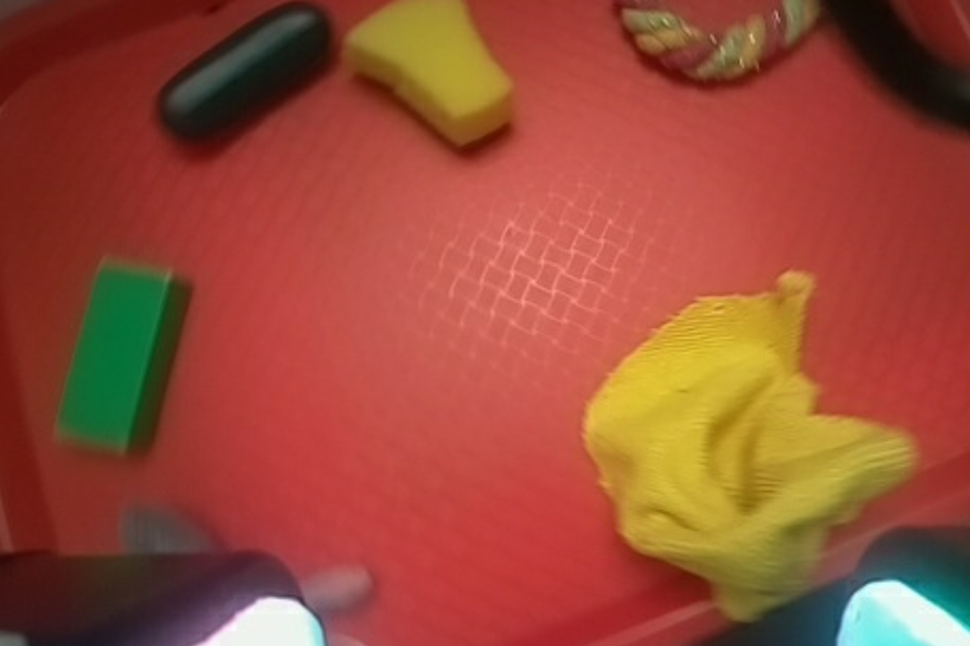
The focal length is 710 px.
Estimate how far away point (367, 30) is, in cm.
24.5
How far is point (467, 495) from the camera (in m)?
0.247
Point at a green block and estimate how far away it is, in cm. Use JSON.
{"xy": [137, 303], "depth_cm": 24.3}
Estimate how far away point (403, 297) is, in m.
0.258
